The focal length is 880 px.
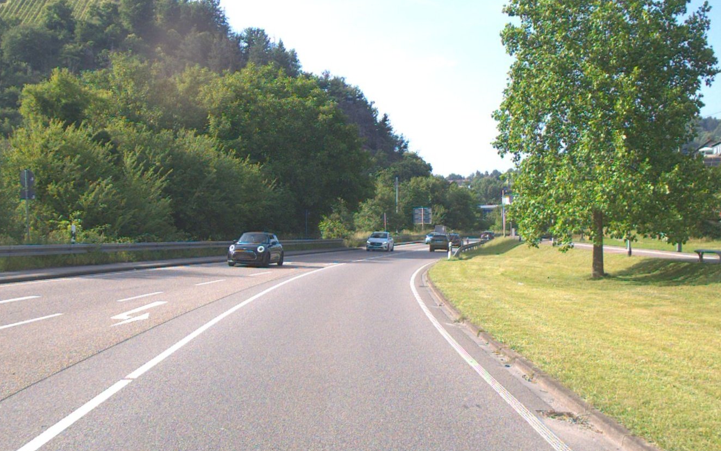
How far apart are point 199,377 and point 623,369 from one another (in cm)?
451

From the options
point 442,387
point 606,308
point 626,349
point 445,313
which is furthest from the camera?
point 606,308

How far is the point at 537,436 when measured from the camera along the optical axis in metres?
6.75

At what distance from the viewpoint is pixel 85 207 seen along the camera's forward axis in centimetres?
3600

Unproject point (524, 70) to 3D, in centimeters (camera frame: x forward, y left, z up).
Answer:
(3117, -575, 518)

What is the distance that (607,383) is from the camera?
8571 mm

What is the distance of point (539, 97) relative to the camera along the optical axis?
30.1 meters

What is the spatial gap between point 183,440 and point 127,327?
7611 millimetres

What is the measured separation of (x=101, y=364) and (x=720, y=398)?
6.43m

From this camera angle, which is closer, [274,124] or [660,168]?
[660,168]

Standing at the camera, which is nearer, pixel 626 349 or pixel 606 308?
pixel 626 349

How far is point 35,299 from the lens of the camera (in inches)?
707

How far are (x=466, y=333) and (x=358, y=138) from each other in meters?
56.0

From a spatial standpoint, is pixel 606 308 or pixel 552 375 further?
pixel 606 308

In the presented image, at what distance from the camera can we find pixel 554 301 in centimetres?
2020

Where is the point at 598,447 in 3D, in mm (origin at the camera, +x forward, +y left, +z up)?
(6478, -1742, -1547)

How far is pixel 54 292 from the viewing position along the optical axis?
1985 cm

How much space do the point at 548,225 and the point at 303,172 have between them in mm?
42220

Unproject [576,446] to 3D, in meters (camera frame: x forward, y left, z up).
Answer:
(6.43, -1.57, -1.53)

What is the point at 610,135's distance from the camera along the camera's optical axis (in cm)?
2927

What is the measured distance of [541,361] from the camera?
9872 mm

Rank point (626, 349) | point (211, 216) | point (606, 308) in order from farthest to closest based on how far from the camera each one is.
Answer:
1. point (211, 216)
2. point (606, 308)
3. point (626, 349)

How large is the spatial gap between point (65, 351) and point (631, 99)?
22.0 m
